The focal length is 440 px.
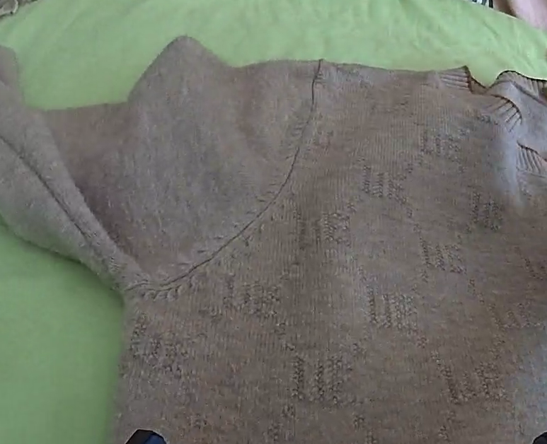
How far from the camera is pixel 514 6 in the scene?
0.398m

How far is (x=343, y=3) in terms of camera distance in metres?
0.376

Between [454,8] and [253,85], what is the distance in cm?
27.6

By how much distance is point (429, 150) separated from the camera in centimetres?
24.2

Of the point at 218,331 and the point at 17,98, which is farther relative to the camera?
the point at 17,98

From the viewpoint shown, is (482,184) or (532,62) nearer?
(482,184)

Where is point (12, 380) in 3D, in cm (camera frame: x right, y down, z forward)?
(-10.9, 5.6, 14.6)

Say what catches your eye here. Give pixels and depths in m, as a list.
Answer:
- beige knit sweater (358,293): 0.181 m

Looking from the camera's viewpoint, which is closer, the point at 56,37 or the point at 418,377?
the point at 418,377

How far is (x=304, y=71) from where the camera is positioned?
0.278 meters

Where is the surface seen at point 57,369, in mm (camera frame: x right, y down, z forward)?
(-88, 53, 151)

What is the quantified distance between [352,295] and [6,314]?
6.05 inches

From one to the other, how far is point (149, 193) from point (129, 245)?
0.027 metres

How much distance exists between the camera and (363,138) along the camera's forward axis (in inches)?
9.65

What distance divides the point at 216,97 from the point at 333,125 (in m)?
0.069

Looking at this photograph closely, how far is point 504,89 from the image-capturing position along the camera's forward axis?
0.286 metres

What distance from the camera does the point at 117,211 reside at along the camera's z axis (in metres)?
0.191

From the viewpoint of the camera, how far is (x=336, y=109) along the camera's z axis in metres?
0.260
